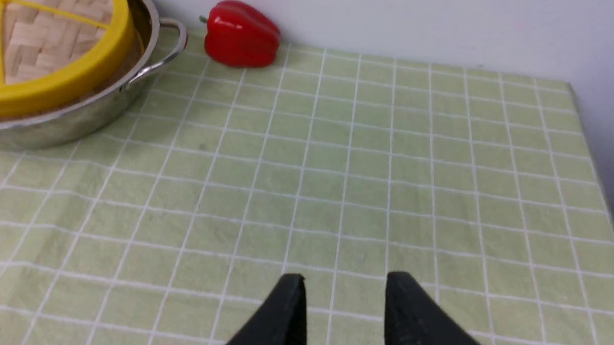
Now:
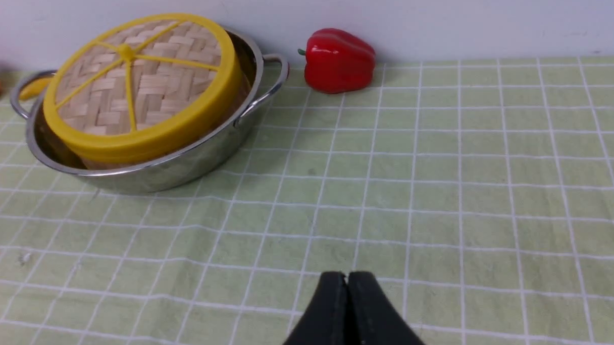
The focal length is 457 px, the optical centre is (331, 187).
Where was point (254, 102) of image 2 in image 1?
[145, 68]
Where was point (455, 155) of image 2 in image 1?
[345, 147]
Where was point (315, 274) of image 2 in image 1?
[197, 252]
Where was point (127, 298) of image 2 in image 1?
out of view
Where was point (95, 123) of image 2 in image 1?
out of view
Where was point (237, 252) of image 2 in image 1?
[113, 224]
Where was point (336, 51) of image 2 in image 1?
[239, 26]
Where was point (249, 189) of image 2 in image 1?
[133, 158]
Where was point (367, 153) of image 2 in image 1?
[262, 134]
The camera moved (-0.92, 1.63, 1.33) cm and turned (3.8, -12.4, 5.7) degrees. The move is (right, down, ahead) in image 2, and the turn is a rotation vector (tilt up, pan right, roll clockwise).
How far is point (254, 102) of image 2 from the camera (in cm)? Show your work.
In image 1: (145, 68)
Lens distortion: small
Corrected for the turn = (145, 68) rotated by (-3.8, 12.4, -5.7) degrees = (246, 119)
Shift in y = 119 - 102 = 17 px
Pixels from centre = 119 - 187 = -68 px
Depth = (focal length * move down - pixels from centre * move ahead) / shift = (457 * 1.63 - (-68) * 1.33) / 17 = (744.91 - (-90.44)) / 17 = 835.35 / 17 = 49.1 cm
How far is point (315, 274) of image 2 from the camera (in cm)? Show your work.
In image 1: (197, 252)
Lens distortion: small
Corrected for the turn = (197, 252) rotated by (-3.8, 12.4, -5.7) degrees = (307, 288)
Shift in y = 288 - 274 = 14 px
Pixels from centre = 288 - 187 = 101 px
Depth = (focal length * move down - pixels from centre * move ahead) / shift = (457 * 1.63 - 101 * 1.33) / 14 = (744.91 - 134.33) / 14 = 610.58 / 14 = 43.6 cm
